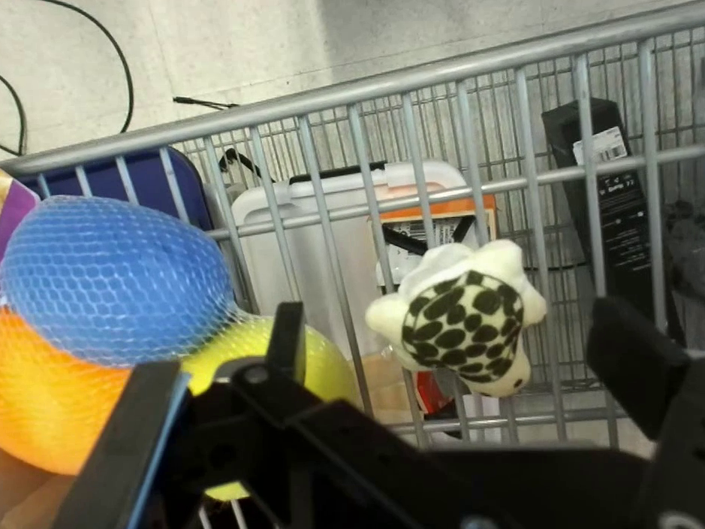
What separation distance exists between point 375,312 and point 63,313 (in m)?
0.109

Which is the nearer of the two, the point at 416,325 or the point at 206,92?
the point at 416,325

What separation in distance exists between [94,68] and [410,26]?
0.545m

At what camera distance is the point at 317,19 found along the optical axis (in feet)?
2.836

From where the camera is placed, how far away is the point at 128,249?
0.188 metres

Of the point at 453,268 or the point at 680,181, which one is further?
the point at 680,181

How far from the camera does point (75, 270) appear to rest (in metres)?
0.184

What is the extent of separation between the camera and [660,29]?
0.601ft

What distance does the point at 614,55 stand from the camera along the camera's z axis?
0.730 meters

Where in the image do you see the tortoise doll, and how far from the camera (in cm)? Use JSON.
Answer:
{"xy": [460, 325], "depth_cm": 19.3}

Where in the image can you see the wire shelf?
(531, 167)

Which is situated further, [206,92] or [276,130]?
[206,92]

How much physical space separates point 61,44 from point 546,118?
0.809 m

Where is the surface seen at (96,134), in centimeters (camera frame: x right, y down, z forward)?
(-45.9, -23.4, 98.6)

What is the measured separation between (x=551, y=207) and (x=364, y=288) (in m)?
0.374

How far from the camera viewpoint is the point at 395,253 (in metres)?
0.602

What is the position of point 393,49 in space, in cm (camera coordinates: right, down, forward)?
(6.3, -33.6, 86.0)

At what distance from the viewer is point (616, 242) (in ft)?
2.145

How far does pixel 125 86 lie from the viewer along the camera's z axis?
0.949 m
